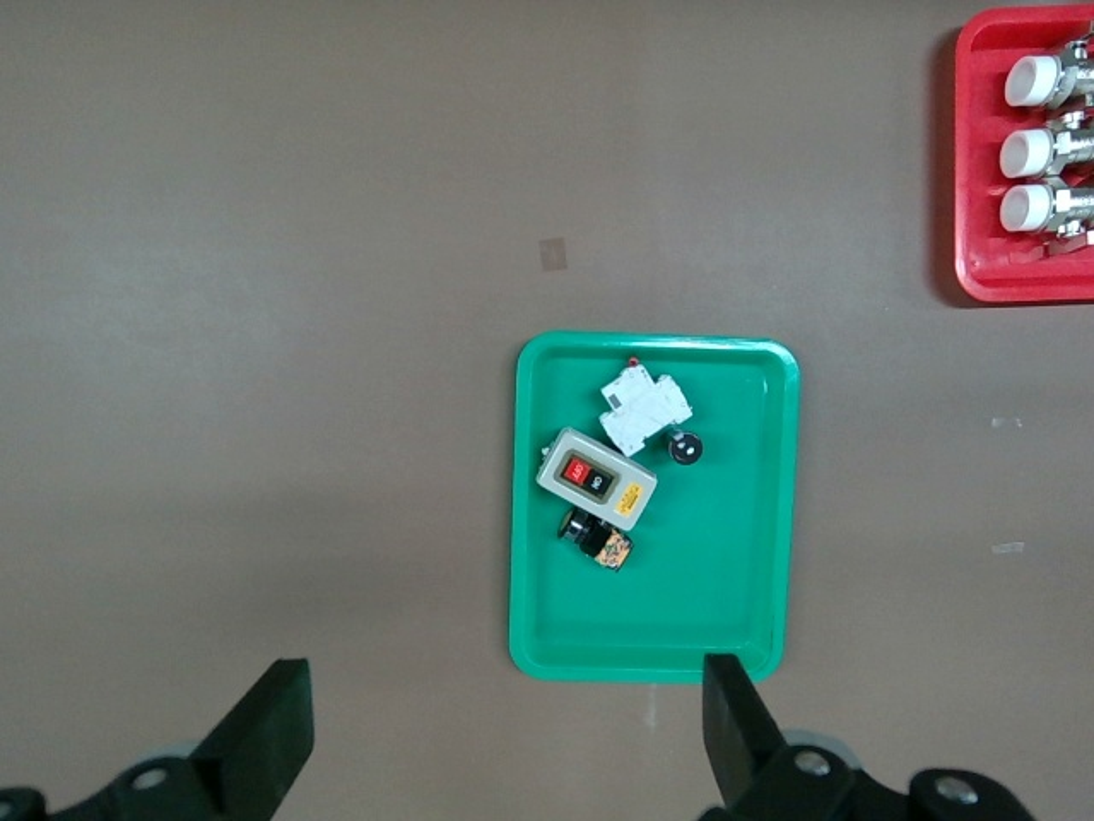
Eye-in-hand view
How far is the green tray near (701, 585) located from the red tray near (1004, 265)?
Approx. 422 mm

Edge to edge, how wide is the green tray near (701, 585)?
Approx. 263 mm

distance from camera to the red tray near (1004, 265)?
Approx. 628 mm

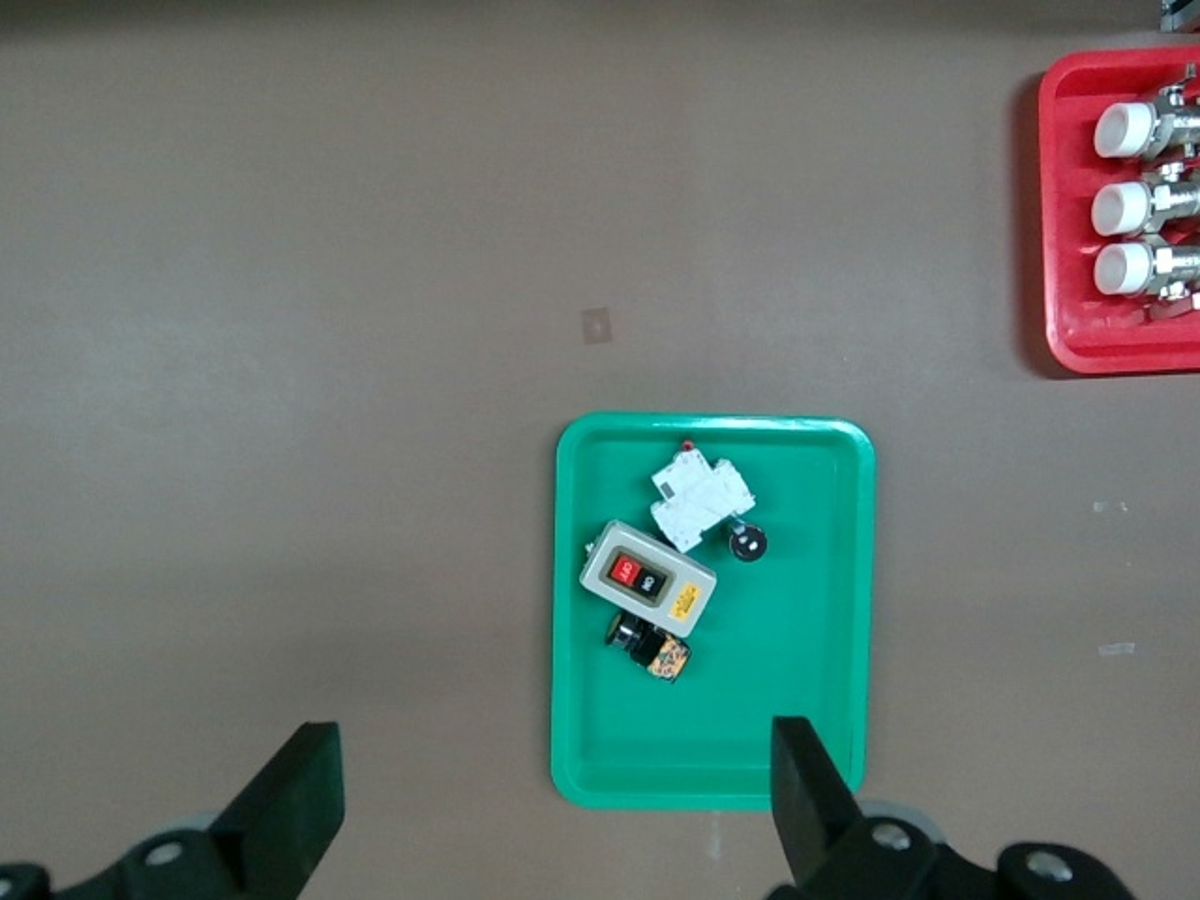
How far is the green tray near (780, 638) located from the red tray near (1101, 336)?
Approx. 377 mm

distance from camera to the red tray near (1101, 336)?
Approx. 616 mm

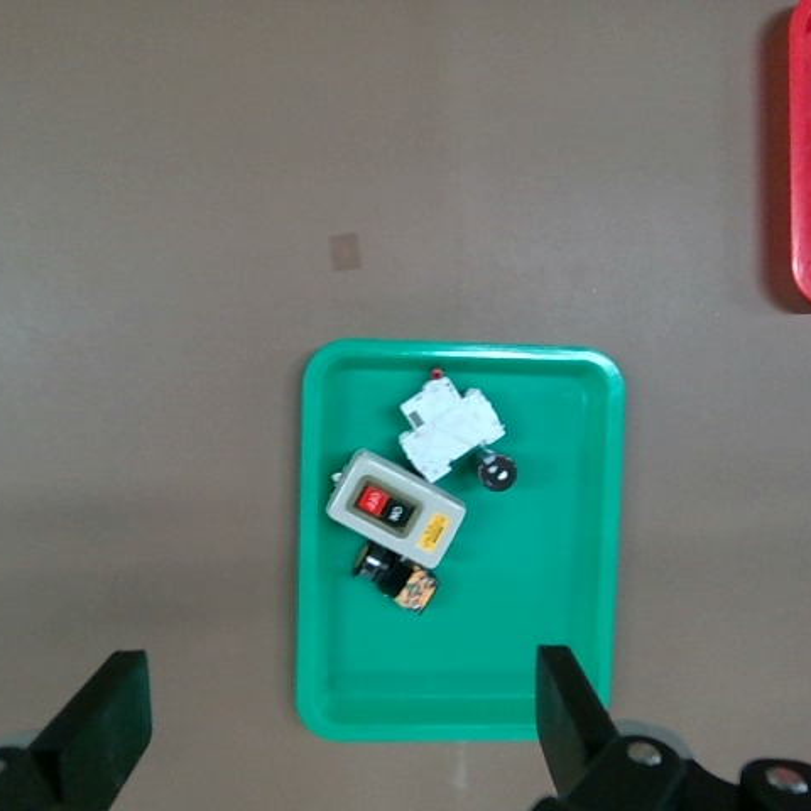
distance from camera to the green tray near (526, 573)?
Approx. 565 mm

